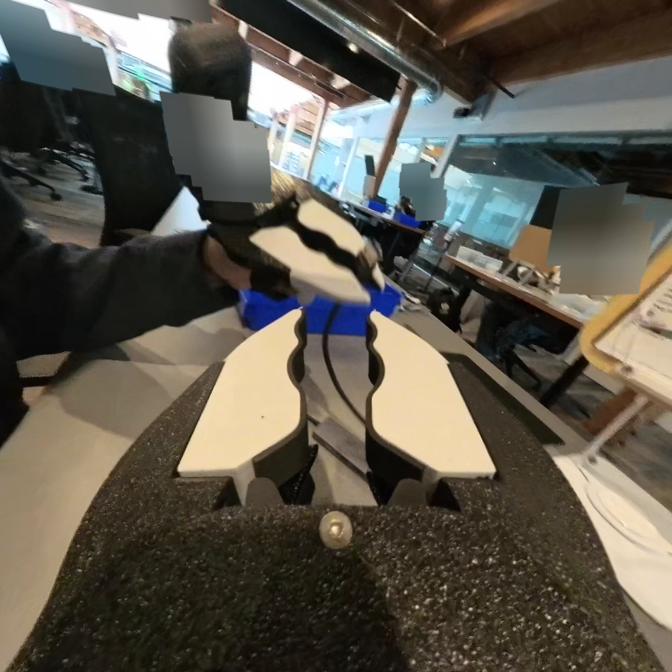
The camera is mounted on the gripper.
**Distance of the spot at [434, 308] from the lens (m)? Round it.**
2.8

**Depth estimate for the spot at [544, 181], please. Report lengths in m. Round it.**
3.9

**Taking 3.1 m as the threshold, is the spot at [520, 296] beyond it from the camera? Reply YES or NO.**
NO

**Looking at this photo, what's the depth of the spot at [647, 483] (m)? Round it.**
1.7

**What's the distance from my viewpoint to the spot at [183, 374] (m)? Round it.**
0.3

**How much is the distance from the spot at [434, 308] to the spot at [218, 60] (m)? Round it.**
2.8

